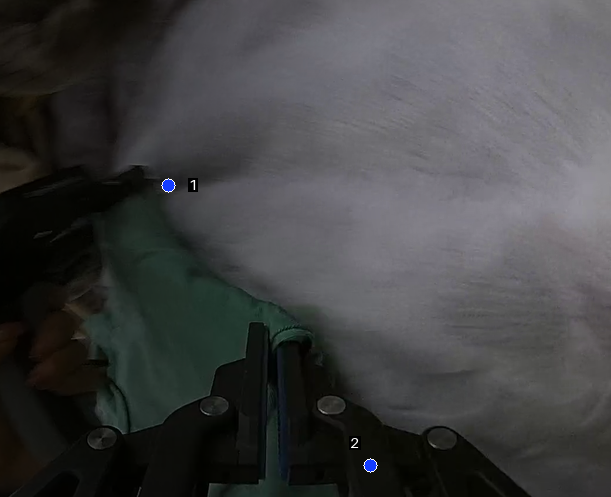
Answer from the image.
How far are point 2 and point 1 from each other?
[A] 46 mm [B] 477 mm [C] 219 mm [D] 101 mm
[C]
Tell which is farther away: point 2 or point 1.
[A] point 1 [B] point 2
[A]
